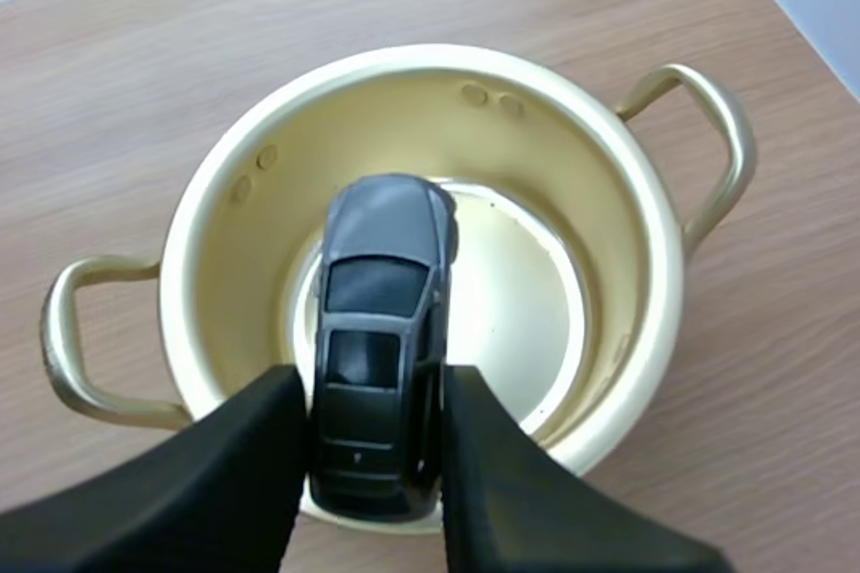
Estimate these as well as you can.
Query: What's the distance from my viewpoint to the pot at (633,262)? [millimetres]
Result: 201
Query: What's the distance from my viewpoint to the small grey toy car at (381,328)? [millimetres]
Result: 110
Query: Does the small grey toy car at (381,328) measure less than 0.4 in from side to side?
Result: No
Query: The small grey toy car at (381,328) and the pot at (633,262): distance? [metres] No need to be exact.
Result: 0.12
